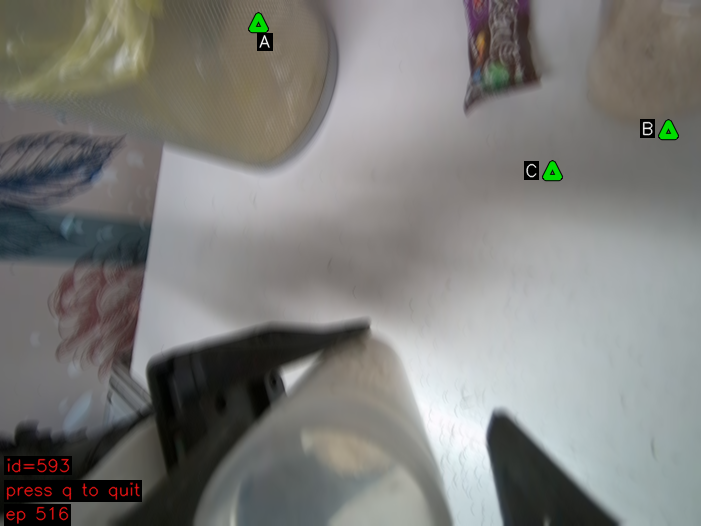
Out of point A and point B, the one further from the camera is point A.
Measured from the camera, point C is 0.225 meters away.
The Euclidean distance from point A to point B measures 0.328 meters.
